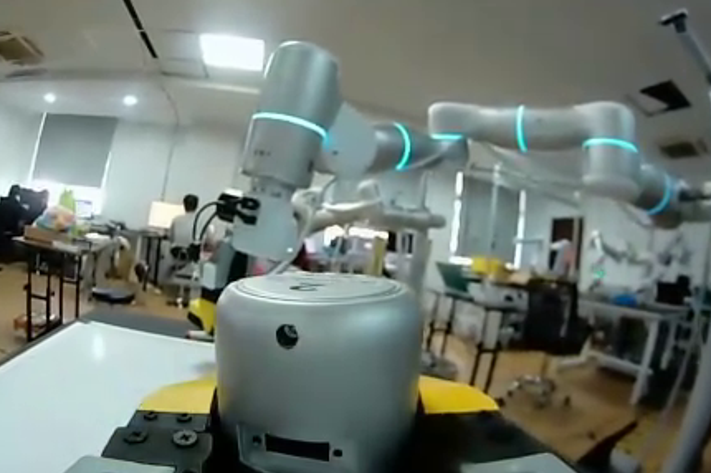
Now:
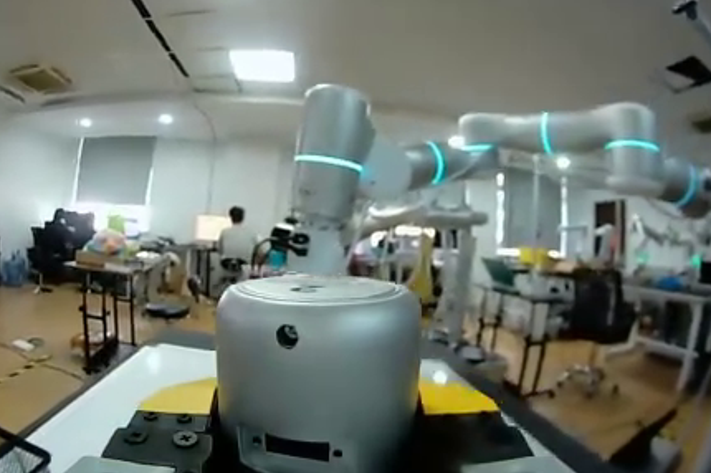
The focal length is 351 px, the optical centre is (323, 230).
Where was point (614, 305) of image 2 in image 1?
[568, 317]
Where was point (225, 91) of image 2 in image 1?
[192, 76]
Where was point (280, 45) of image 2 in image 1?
[252, 32]
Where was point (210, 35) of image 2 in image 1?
[184, 17]
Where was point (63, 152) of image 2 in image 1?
[25, 127]
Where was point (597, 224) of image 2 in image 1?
[553, 238]
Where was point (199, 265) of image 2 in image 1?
[148, 252]
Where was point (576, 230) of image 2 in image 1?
[531, 243]
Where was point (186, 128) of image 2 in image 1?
[149, 110]
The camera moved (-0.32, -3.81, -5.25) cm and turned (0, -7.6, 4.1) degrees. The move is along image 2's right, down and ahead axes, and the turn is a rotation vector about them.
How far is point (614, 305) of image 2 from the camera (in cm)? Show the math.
Match in image 1: (568, 317)
Lens distortion: too large to triangulate
Depth ≈ 185.3 cm
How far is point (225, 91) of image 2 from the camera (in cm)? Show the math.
Match in image 1: (192, 76)
Lens distortion: too large to triangulate
Depth ≈ 374.4 cm
